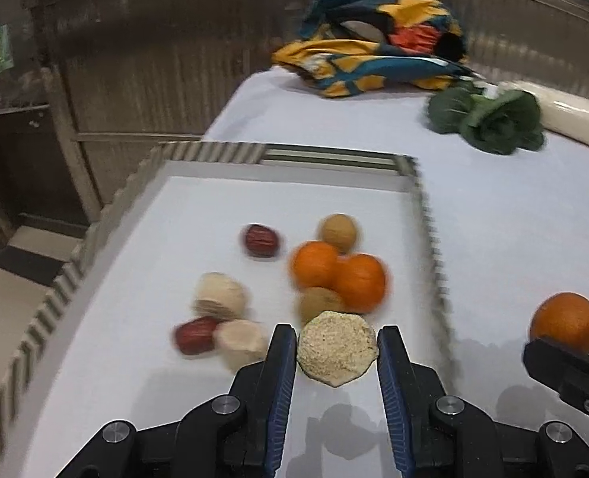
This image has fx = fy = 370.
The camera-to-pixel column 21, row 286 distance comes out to one hundred twenty-three centimetres.
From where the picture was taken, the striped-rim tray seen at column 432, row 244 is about twenty-two centimetres away.
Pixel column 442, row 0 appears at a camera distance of fifty-two centimetres.
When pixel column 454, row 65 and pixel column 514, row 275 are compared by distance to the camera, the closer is pixel column 514, row 275.
